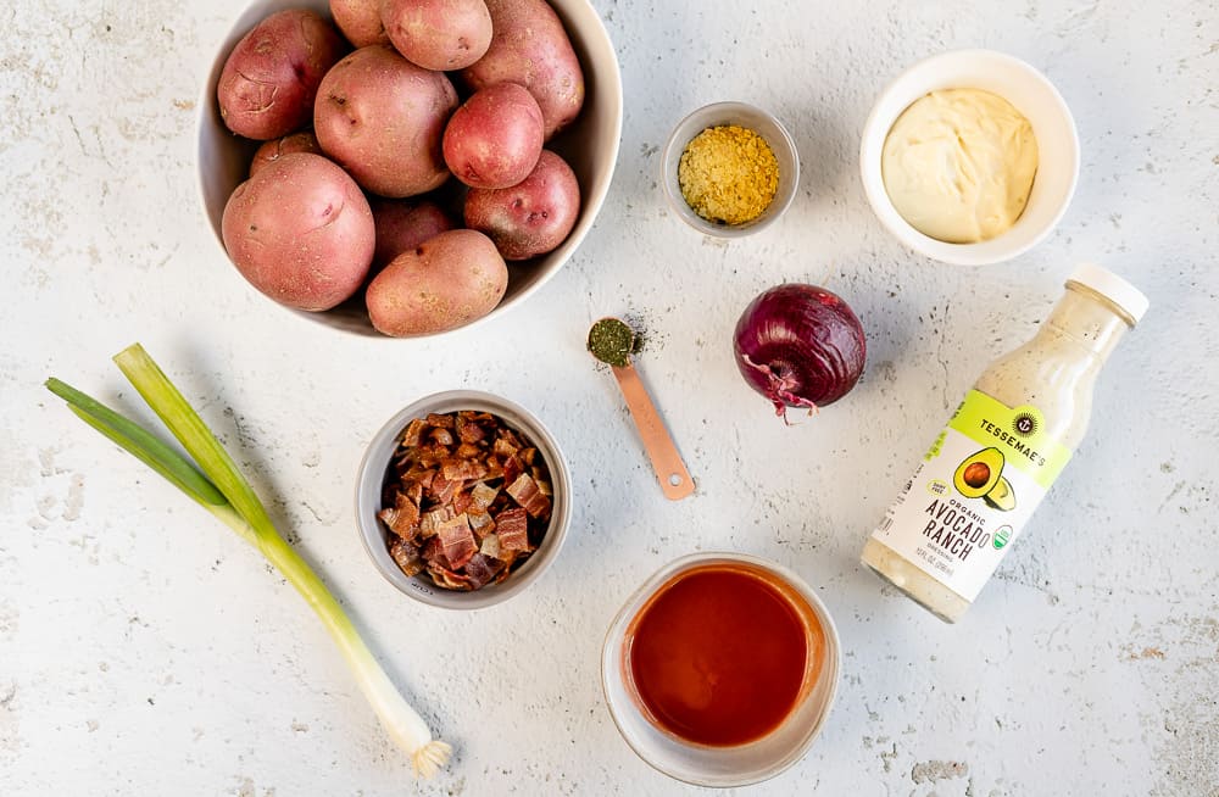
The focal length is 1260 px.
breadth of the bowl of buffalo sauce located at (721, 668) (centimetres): 11.5
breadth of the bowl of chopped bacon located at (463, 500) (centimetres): 10.6
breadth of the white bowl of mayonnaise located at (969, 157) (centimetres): 10.2
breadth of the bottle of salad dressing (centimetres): 5.5
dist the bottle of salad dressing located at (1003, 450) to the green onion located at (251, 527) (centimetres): 36.6
